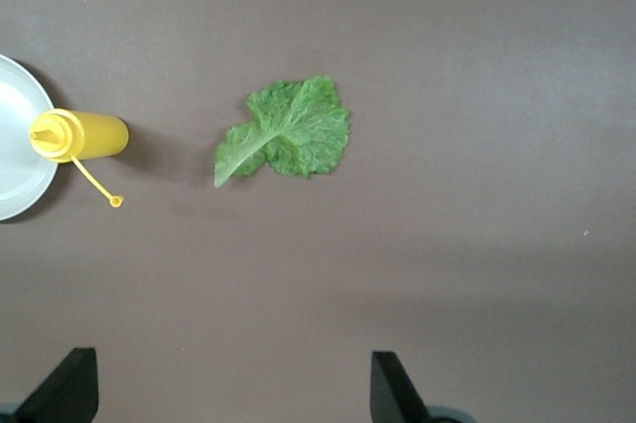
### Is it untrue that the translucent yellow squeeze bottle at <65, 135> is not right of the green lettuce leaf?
No

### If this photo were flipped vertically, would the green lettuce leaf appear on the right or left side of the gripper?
Right

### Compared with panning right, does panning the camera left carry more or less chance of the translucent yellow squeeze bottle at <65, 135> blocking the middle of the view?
More

